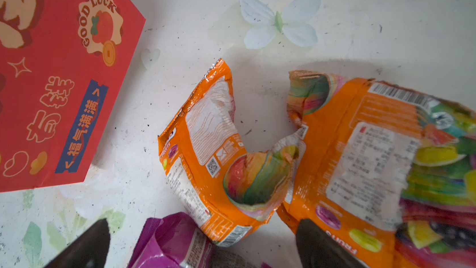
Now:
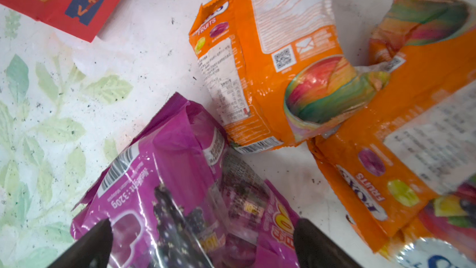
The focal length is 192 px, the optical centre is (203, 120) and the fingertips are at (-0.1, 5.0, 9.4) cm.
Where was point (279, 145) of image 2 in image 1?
[251, 228]
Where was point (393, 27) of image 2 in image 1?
[294, 102]
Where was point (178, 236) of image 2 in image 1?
out of view
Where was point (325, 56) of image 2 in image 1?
[235, 159]
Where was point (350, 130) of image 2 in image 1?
[301, 192]
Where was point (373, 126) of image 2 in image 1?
[313, 184]
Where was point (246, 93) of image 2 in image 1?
[202, 198]
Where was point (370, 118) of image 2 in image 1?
[308, 178]
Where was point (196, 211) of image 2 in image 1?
out of view
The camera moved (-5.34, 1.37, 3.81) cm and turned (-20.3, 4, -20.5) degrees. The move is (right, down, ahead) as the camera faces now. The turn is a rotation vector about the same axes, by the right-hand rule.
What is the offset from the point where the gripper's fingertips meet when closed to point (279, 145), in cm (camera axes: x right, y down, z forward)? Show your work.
Match in image 1: (251, 228)
Lens distortion: small
With the camera's turn undone = (251, 228) rotated by (20.3, -4, 20.5) degrees = (208, 157)
Shift in x = 208 − 279 = -71 px
Pixels from centre = 208 − 203 = 5 px
Depth = (focal length × move right − pixels from centre × move ahead) ÷ shift = (192 × (-5.34) − 5 × 3.81) ÷ (-71) = (-1025.28 − 19.05) ÷ (-71) = -1044.33 ÷ (-71) = 14.7 cm
Right of the camera = (x − centre x) × depth ÷ focal length = (279 − 203) × 14.7 ÷ 192 = 5.8 cm
Down from the camera = (y − centre y) × depth ÷ focal length = (145 − 120) × 14.7 ÷ 192 = 1.9 cm
Offset = (right, down, depth) − fingertips = (5.8, 1.9, 14.7) − (-0.1, 5.0, 9.4) = (5.9, -3.1, 5.3) cm
Between the fingers? no
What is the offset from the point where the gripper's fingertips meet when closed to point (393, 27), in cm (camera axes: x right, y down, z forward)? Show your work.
Match in image 1: (294, 102)
Lens distortion: small
With the camera's turn undone = (294, 102) rotated by (20.3, -4, 20.5) degrees = (297, 65)
Shift in x = 297 − 393 = -96 px
Pixels from centre = 297 − 203 = 94 px
Depth = (focal length × move right − pixels from centre × move ahead) ÷ shift = (192 × (-5.34) − 94 × 3.81) ÷ (-96) = (-1025.28 − 358.14) ÷ (-96) = -1383.42 ÷ (-96) = 14.4 cm
Right of the camera ≈ 14.3 cm
Down from the camera ≈ -6.6 cm
Offset = (right, down, depth) − fingertips = (14.3, -6.6, 14.4) − (-0.1, 5.0, 9.4) = (14.4, -11.6, 5.0) cm
Between the fingers? no
